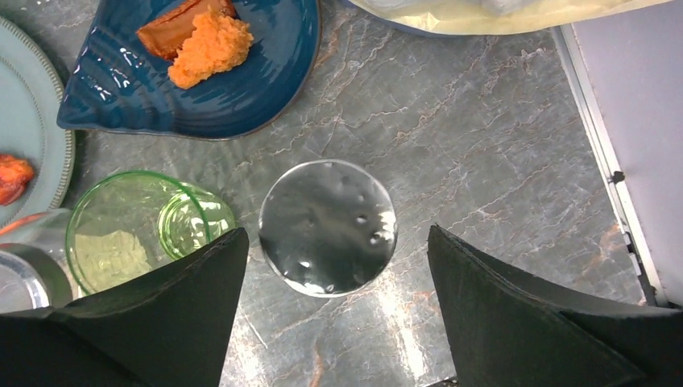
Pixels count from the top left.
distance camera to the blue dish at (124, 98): 27cm
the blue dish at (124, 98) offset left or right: left by 17cm
